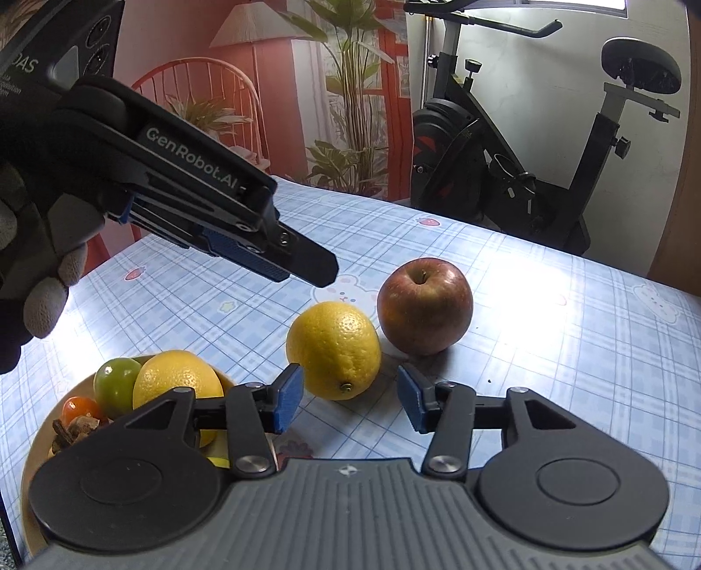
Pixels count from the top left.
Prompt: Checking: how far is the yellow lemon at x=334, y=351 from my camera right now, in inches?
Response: 6.5 in

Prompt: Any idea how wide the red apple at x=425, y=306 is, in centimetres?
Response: 6.2 cm

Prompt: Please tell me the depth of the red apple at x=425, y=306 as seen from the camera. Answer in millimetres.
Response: 186 mm

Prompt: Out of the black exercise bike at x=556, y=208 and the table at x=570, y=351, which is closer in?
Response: The table

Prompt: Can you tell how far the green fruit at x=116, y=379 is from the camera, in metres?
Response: 0.159 m

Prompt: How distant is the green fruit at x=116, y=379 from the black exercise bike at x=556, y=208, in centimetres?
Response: 95.5 cm

